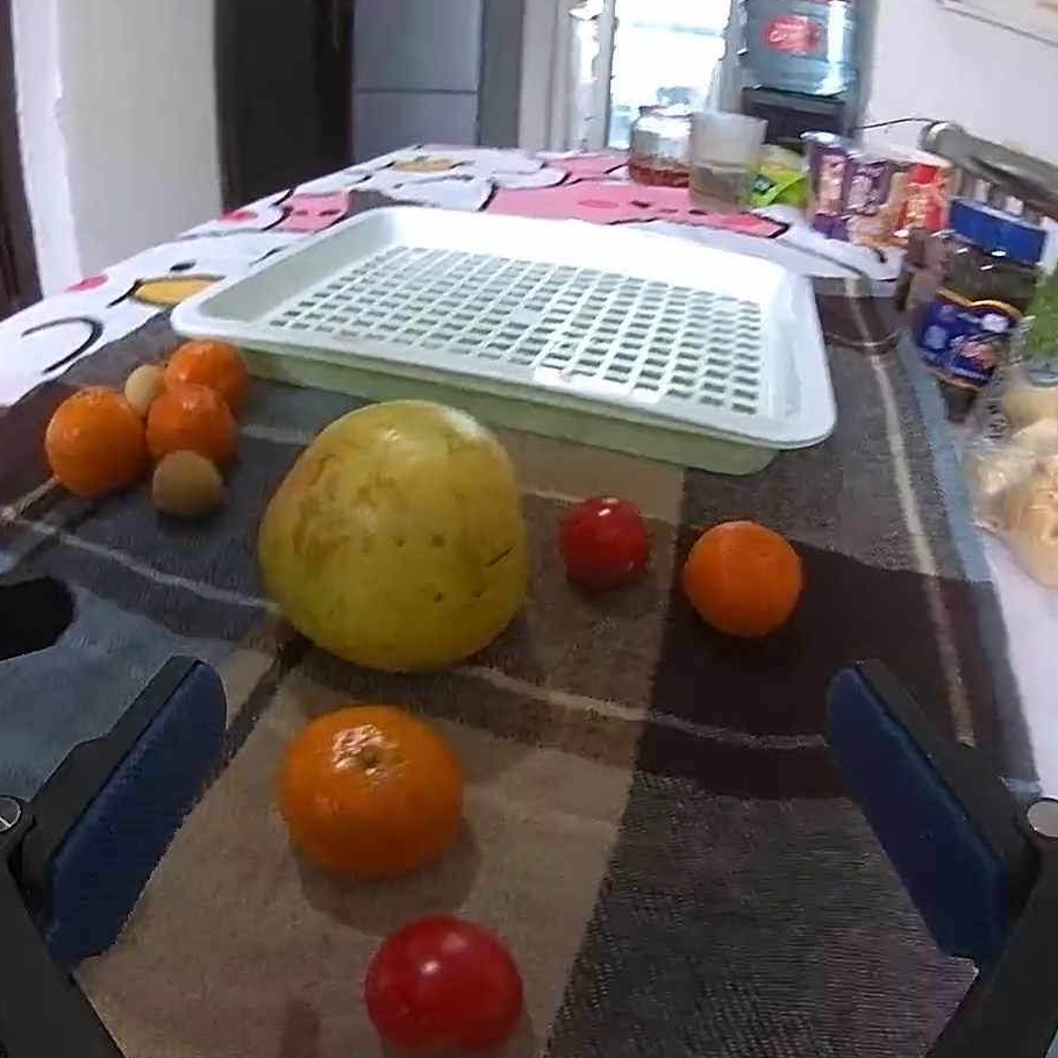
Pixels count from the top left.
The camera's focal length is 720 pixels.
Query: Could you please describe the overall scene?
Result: A table in an indoor room is covered with a cartoon-patterned tablecloth and a checked cloth, on which orange, red and yellow fruit is spread in front of a pale perforated tray. Various jars and packaged goods stand along the right side, and a large water bottle on a dispenser is visible in the background. Two dark gripper fingers with blue pads extend into the foreground.
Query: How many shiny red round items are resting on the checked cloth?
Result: Two red items.
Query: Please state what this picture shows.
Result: The picture shows a gripper above a table on which assorted fruit and a pale plastic tray rest on a checked cloth.
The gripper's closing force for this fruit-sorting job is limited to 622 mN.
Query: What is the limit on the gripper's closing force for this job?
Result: The closing force is limited to 622 mN.
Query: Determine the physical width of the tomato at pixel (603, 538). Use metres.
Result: 0.029 m
